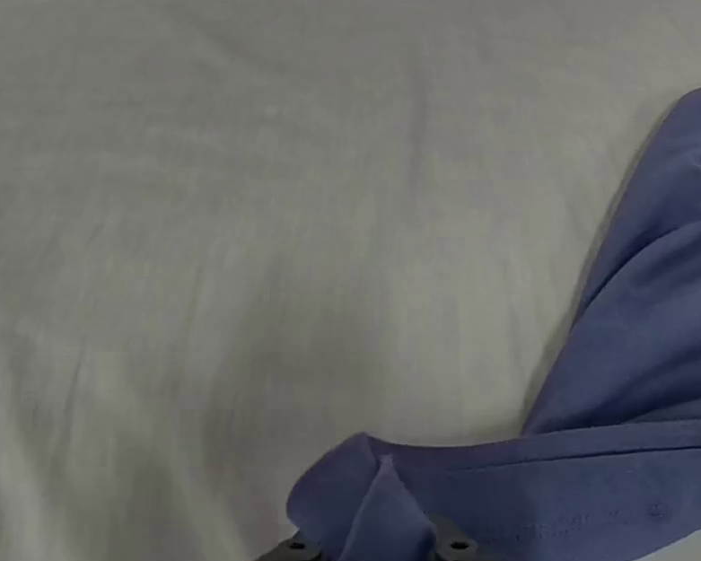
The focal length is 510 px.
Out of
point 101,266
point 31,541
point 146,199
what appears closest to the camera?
point 31,541

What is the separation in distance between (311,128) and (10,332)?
15.6cm

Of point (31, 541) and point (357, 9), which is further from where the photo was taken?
point (357, 9)

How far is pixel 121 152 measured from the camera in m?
0.216

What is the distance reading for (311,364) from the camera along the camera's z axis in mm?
161

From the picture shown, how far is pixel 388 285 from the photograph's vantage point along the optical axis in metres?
0.182

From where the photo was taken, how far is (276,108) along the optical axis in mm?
239

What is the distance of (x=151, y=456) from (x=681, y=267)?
206 millimetres

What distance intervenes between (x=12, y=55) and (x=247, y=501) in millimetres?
320

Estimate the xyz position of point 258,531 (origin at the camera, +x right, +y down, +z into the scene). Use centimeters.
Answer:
(-2.6, 6.9, 12.7)

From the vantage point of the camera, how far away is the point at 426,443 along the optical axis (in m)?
0.148

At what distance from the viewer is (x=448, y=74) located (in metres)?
0.270

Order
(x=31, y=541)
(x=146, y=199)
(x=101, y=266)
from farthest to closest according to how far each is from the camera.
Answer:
1. (x=146, y=199)
2. (x=101, y=266)
3. (x=31, y=541)

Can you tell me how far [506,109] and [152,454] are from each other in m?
0.233

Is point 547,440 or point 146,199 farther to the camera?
point 146,199

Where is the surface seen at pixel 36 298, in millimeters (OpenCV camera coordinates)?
(-117, 6, 167)

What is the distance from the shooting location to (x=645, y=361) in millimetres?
153

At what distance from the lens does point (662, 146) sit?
0.239m

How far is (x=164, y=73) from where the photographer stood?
255 mm

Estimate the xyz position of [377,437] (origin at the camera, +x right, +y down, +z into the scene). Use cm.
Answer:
(0.8, 4.7, 14.7)

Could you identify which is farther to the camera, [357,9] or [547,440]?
[357,9]

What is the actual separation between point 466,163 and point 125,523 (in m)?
0.197
